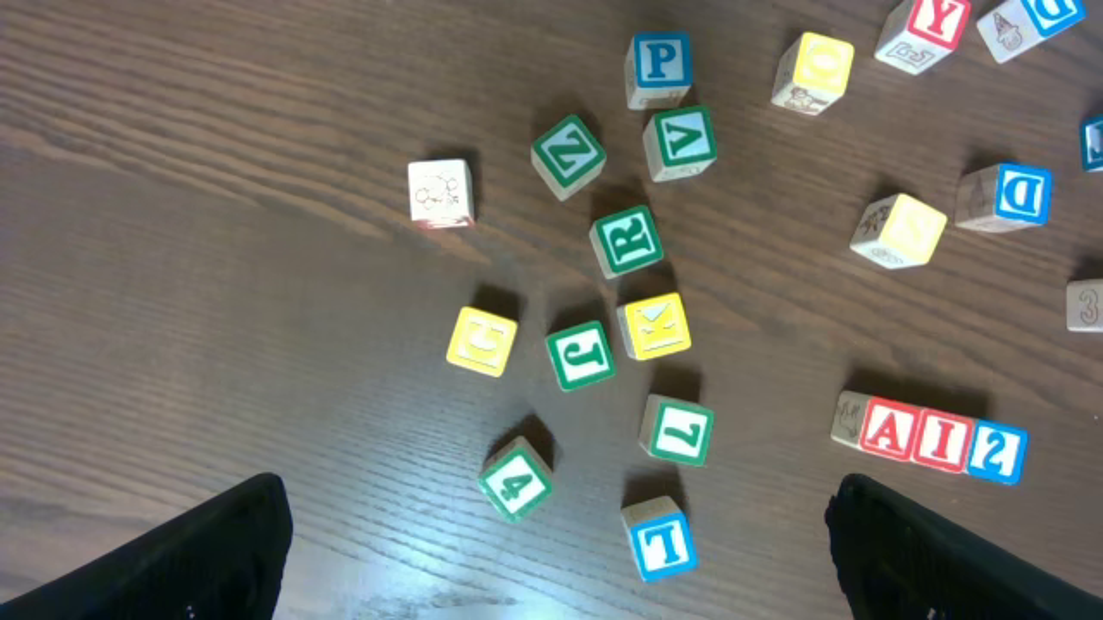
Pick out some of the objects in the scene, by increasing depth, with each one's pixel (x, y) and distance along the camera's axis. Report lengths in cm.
- green letter block: [516, 479]; 28.8 cm
- yellow letter block: [481, 341]; 28.9 cm
- white letter block: [440, 190]; 29.0 cm
- green letter block: [579, 355]; 29.1 cm
- green letter block: [678, 431]; 29.1 cm
- yellow letter block: [652, 328]; 29.2 cm
- green letter block: [623, 243]; 29.3 cm
- green letter block: [567, 157]; 29.3 cm
- green letter block: [681, 143]; 29.5 cm
- blue letter block: [998, 452]; 29.6 cm
- yellow letter block: [898, 231]; 29.8 cm
- yellow letter block: [822, 62]; 29.9 cm
- white letter block: [919, 35]; 30.1 cm

